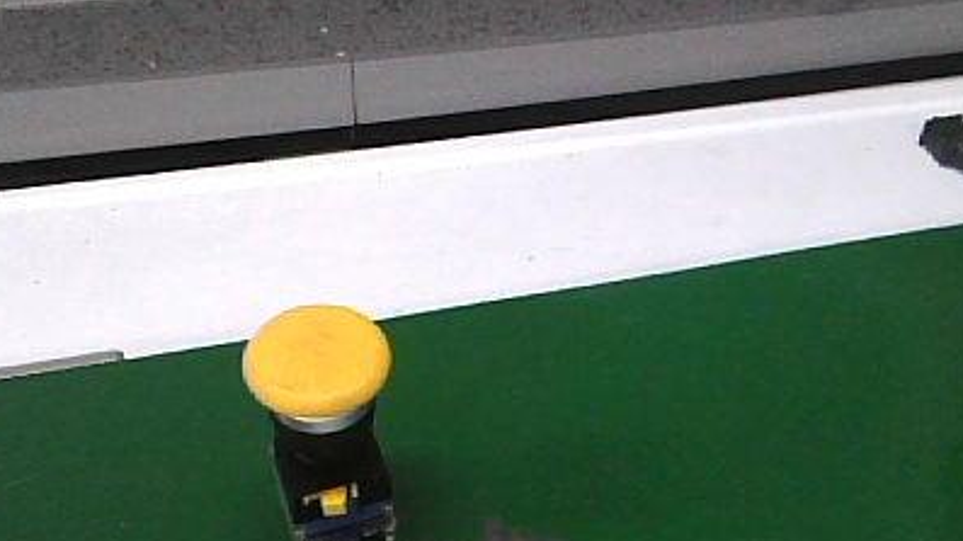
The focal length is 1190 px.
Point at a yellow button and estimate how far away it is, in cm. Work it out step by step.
Location: (318, 360)
Endpoints: (243, 362), (389, 362)
Apparent span = 389 − 243 = 146 px
True span ≈ 3.6 cm
Depth = focal length × true span / apparent span = 1190 × 3.6 / 146 = 29.3 cm
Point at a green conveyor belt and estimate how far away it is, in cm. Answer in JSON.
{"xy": [760, 457], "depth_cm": 37.6}
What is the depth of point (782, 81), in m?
0.626
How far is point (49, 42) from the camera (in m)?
0.514
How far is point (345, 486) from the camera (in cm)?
32.6
